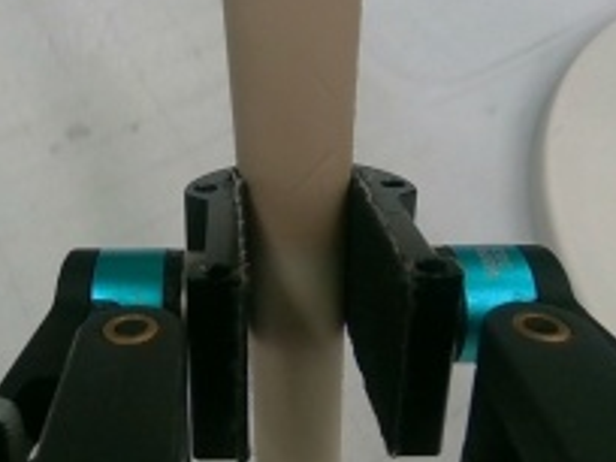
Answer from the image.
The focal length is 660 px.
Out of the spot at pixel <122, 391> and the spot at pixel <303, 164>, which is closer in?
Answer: The spot at pixel <122, 391>
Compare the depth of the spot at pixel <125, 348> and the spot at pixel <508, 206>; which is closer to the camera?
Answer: The spot at pixel <125, 348>
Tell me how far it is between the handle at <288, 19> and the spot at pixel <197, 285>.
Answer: Around 32 millimetres
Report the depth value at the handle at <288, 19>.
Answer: Around 74 millimetres
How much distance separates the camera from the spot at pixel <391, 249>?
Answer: Around 83 millimetres
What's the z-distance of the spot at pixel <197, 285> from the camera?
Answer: Around 75 millimetres
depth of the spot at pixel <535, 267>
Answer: Around 85 millimetres
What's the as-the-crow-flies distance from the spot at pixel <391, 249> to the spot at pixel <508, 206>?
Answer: Around 148 millimetres
